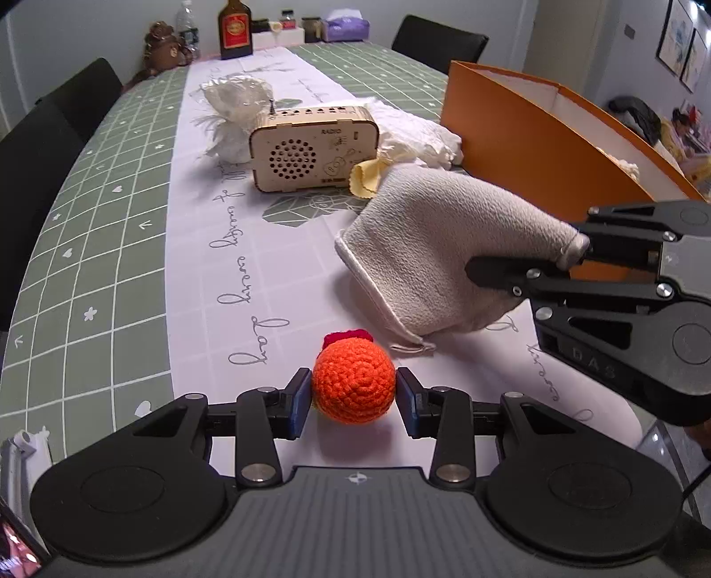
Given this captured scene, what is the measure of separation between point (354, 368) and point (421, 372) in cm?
8.1

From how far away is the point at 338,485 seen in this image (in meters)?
0.058

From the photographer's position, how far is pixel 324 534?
4.5cm

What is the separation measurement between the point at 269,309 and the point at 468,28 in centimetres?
150.3

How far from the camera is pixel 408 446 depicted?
17.4 centimetres

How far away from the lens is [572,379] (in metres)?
0.202

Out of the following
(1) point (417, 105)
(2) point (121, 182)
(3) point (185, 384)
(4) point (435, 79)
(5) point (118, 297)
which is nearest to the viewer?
(3) point (185, 384)

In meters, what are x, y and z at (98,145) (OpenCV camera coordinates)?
(-0.448, -0.262, 0.399)

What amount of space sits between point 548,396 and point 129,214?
0.414 m

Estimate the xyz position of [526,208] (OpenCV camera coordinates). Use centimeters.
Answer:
(8.1, -4.2, 14.0)

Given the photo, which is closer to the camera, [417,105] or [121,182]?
[121,182]

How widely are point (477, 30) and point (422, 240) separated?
149.6 cm

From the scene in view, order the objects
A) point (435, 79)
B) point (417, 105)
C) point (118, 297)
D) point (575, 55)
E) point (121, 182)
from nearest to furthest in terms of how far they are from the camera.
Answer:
point (118, 297) → point (121, 182) → point (417, 105) → point (435, 79) → point (575, 55)

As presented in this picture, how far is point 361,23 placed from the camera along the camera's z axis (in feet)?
2.734

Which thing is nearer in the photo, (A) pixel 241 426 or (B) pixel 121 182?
(A) pixel 241 426

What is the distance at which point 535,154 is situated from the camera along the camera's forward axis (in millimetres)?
251

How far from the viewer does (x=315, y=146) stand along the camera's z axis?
271mm

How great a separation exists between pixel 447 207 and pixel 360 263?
66mm

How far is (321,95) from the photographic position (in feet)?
1.598

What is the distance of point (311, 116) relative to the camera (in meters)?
0.261

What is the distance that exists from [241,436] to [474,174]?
0.361m

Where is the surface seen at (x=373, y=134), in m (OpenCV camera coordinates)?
(0.014, -0.144, 0.271)

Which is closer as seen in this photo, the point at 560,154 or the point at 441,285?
the point at 441,285
